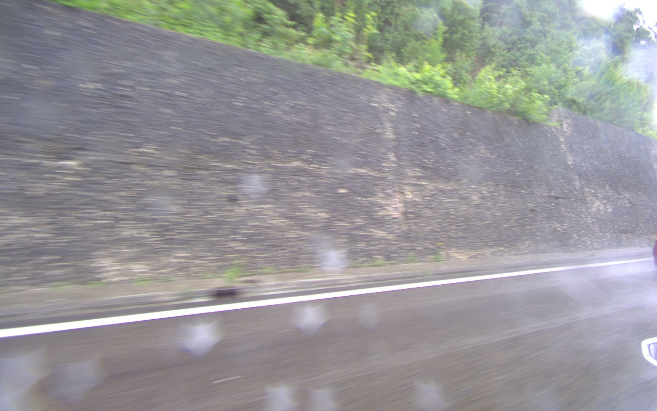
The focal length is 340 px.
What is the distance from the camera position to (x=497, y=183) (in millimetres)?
11637

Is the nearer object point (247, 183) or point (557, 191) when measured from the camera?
point (247, 183)

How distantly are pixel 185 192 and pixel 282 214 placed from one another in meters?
2.02

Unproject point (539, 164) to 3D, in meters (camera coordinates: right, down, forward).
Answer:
(8.33, -1.53, 13.29)

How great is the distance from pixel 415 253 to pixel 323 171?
324 centimetres

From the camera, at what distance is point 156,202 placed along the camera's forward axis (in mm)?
6361

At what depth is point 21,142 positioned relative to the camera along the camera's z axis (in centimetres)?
566

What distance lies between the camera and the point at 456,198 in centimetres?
1036

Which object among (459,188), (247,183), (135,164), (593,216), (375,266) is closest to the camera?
(135,164)

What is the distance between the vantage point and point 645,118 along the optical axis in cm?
2367

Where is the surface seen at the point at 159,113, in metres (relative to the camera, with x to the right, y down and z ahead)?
(-3.40, -1.78, 6.84)

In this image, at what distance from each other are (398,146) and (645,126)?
76.8 ft

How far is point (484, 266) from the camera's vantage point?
888 cm

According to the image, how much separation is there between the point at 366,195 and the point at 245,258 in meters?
3.54

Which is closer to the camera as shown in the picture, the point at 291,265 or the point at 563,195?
the point at 291,265

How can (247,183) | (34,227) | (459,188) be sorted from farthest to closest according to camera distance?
(459,188), (247,183), (34,227)

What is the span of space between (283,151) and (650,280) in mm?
9898

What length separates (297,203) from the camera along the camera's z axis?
775 cm

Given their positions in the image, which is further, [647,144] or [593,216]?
[647,144]

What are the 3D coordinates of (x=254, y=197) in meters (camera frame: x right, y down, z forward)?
(-1.59, -0.15, 7.31)

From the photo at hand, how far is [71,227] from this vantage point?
18.7ft

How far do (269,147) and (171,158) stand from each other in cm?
208

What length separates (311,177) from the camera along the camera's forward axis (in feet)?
26.6
